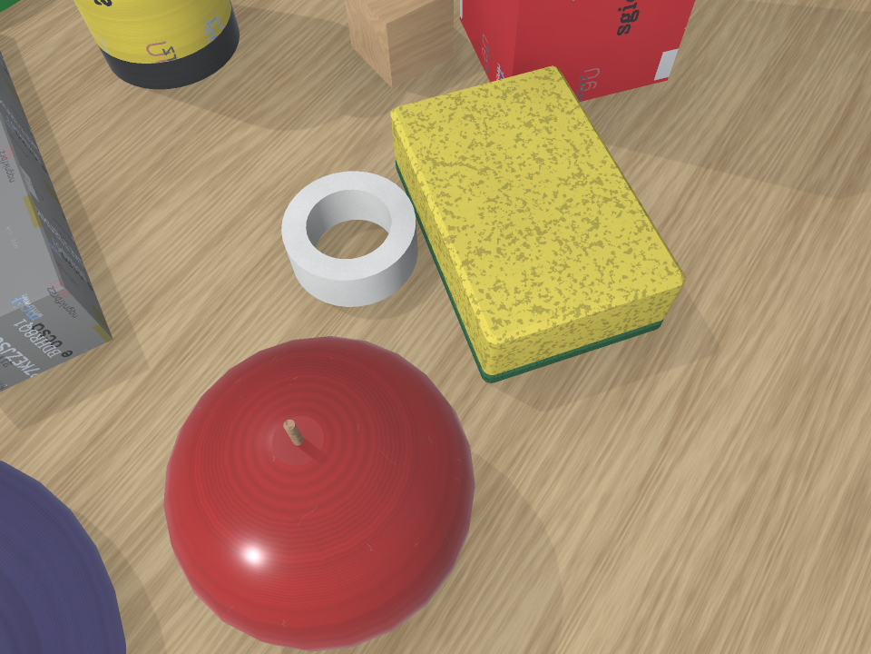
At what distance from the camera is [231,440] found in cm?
16.4

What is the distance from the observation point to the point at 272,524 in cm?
15.5

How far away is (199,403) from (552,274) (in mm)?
118

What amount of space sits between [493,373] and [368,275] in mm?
56

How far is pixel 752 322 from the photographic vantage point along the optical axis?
26.0cm

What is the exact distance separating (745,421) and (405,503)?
5.50 inches

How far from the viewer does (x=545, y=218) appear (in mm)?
243

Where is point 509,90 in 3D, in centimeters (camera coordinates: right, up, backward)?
(2.9, 9.2, -27.2)

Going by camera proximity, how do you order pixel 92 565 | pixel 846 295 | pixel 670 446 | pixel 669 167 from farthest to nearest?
pixel 669 167 > pixel 846 295 > pixel 670 446 > pixel 92 565

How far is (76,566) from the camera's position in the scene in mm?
208

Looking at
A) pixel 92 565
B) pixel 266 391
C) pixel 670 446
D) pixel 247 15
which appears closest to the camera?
pixel 266 391

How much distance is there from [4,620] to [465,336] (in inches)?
6.73

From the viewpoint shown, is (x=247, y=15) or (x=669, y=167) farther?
(x=247, y=15)

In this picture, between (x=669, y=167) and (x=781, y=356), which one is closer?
(x=781, y=356)

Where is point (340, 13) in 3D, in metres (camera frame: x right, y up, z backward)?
(-0.047, 0.155, -0.346)

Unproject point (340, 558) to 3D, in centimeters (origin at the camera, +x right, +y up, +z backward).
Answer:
(-2.1, -5.1, -15.6)

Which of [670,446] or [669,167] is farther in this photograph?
[669,167]

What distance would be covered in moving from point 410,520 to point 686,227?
0.180 m

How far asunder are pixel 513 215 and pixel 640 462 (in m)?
0.095

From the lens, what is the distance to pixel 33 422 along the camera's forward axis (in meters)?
0.247

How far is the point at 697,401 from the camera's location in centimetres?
24.6

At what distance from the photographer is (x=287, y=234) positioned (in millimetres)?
260

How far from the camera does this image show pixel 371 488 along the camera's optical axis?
0.522 ft
